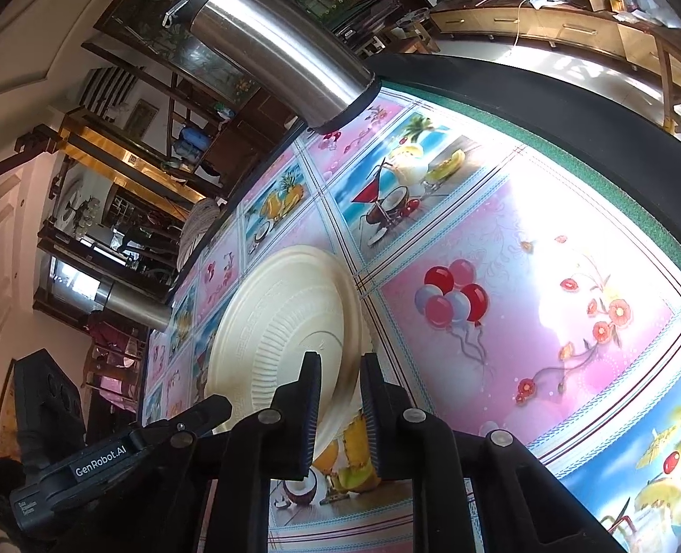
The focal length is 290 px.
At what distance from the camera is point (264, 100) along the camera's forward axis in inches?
100.21

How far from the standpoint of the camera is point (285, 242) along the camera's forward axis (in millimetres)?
313

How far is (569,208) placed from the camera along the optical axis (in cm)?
11.7

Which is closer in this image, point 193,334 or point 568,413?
point 568,413

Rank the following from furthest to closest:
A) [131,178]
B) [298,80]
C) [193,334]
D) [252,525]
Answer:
1. [131,178]
2. [193,334]
3. [298,80]
4. [252,525]

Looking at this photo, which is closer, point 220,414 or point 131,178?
point 220,414

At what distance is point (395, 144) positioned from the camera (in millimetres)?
252

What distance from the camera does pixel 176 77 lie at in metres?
2.228

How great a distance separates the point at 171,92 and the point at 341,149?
10.358 feet

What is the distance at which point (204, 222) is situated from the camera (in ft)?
5.072

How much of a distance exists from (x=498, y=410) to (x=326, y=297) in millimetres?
128

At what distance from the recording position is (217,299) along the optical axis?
388mm

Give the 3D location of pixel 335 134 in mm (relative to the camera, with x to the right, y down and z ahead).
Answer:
(-6, -191, 358)

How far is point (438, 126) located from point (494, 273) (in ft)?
0.508

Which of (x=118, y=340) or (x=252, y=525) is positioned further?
(x=118, y=340)

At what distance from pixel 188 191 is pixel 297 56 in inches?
126.97

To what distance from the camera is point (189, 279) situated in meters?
0.555

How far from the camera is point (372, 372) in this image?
0.104m

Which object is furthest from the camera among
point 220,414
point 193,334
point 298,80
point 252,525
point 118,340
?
point 118,340

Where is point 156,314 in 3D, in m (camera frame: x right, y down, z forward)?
(-0.409, 0.080, 0.548)

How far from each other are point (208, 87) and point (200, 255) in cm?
286.1

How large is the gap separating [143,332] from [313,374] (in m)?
3.507

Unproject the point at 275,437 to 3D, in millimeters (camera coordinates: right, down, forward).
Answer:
(-18, 45, 71)
